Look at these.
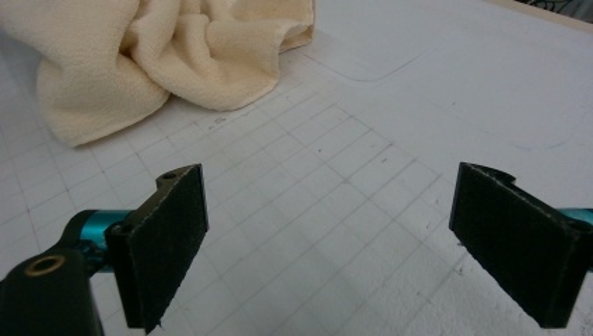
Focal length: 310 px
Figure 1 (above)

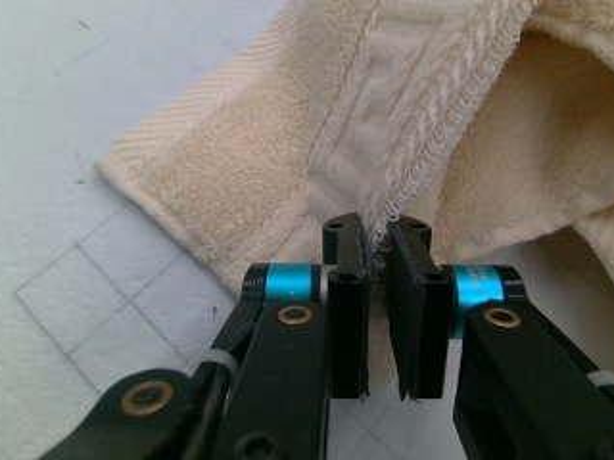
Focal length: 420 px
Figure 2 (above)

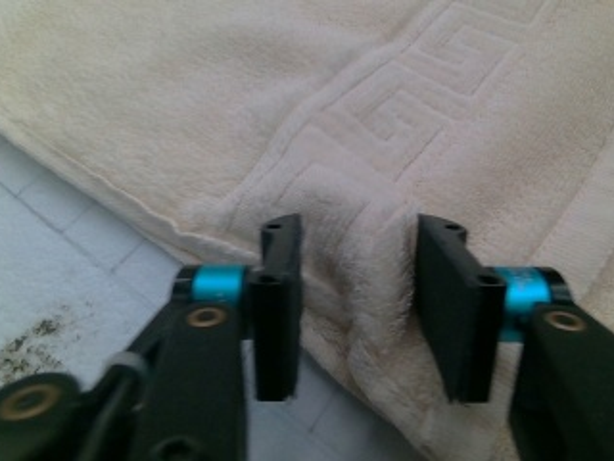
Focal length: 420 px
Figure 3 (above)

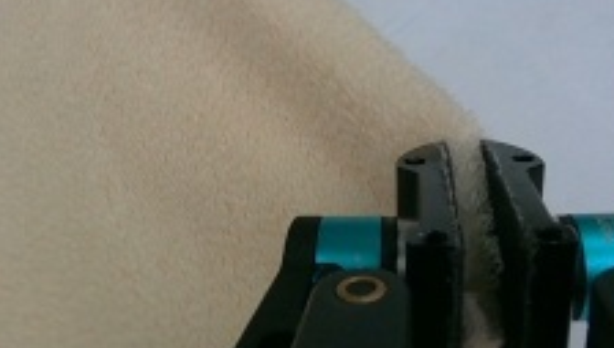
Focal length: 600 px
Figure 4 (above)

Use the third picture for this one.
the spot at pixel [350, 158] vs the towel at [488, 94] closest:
The spot at pixel [350, 158]
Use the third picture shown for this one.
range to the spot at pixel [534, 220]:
0.110m
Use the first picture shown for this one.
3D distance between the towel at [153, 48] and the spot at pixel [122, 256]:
0.206m
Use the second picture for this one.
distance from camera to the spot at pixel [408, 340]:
0.081m
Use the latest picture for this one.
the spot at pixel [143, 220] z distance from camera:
0.171m
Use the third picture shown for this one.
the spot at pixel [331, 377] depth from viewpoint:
0.092m
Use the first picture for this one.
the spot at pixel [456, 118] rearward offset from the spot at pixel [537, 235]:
0.162m
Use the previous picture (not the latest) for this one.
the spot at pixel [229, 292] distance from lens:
0.078m
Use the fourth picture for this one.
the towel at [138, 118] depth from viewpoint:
0.179m
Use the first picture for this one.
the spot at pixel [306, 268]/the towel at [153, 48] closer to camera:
The spot at pixel [306, 268]
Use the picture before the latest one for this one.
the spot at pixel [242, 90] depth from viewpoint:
0.150m
